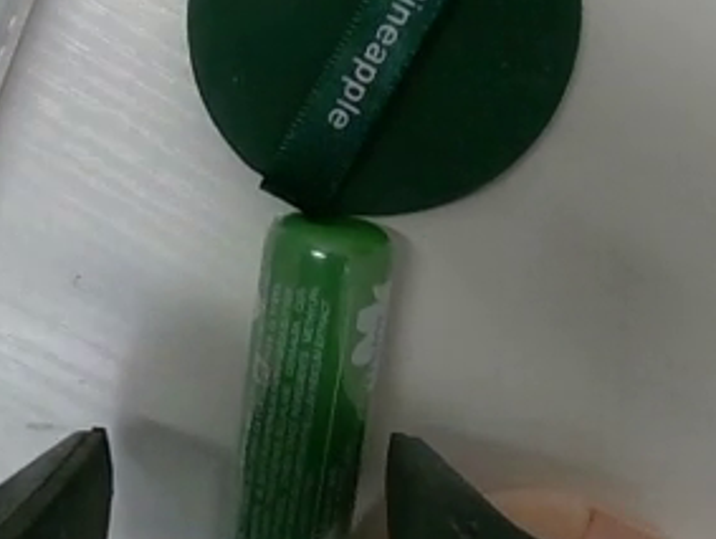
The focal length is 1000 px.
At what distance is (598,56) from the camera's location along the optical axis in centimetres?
14.1

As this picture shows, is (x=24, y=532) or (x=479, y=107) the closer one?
(x=24, y=532)

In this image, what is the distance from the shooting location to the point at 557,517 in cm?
15.0

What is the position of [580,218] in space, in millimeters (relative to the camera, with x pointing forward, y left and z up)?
(146, -32, 7)

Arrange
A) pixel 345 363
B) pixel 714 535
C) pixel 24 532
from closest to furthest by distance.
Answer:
pixel 24 532
pixel 345 363
pixel 714 535

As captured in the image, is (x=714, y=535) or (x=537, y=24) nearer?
(x=537, y=24)

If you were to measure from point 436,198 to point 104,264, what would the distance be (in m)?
0.050

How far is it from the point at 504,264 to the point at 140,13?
0.207 feet

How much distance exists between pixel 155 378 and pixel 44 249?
0.085ft

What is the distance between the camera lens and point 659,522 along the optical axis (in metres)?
0.157

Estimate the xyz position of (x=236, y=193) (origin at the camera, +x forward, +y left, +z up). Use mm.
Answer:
(145, 18, 11)

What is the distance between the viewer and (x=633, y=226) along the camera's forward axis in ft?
0.480

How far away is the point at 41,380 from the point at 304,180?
0.054m

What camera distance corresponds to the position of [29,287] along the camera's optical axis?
0.487 feet

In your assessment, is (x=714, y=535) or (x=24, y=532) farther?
(x=714, y=535)

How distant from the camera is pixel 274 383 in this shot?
137mm

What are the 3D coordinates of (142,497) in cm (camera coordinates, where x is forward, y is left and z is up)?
(15.6, 3.5, -3.7)

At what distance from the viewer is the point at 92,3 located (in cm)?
13.9

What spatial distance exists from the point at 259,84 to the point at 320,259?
0.083ft

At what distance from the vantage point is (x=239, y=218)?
0.478 ft

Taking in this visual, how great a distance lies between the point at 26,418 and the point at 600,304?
9.0 cm

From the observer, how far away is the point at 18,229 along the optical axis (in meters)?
0.146

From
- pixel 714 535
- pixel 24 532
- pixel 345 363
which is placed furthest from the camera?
pixel 714 535
